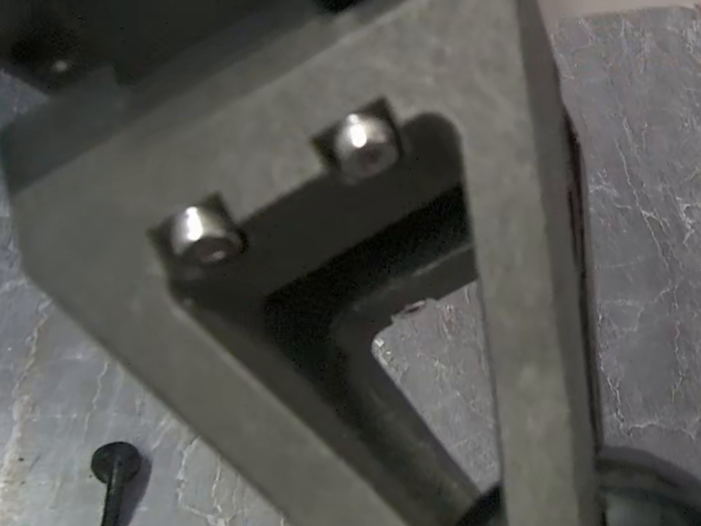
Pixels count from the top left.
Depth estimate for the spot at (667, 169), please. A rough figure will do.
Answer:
~16 inches
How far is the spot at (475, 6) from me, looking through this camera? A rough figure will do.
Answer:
~3 inches
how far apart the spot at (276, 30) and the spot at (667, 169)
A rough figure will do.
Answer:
~16 inches
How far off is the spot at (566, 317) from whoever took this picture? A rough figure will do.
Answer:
~3 inches
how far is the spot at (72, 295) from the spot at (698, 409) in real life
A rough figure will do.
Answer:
~13 inches
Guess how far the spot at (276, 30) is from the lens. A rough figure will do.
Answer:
~3 inches
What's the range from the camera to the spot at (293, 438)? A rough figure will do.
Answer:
~3 inches
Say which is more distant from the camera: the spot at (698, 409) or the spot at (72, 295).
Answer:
The spot at (698, 409)
